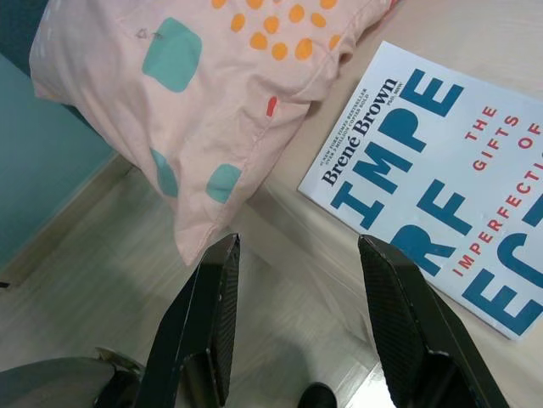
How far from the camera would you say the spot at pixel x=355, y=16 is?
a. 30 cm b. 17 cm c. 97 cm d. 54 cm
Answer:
a
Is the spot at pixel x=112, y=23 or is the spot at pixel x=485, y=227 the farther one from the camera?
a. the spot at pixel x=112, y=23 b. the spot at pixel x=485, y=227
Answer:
a
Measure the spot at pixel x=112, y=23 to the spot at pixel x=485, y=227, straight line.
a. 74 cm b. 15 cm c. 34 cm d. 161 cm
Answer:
c
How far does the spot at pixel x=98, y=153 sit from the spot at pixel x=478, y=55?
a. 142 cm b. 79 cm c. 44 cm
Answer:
b
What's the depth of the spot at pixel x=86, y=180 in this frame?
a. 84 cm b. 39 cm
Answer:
a
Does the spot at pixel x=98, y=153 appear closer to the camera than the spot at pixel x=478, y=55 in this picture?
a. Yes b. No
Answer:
b
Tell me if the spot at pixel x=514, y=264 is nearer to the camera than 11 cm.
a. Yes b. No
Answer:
b
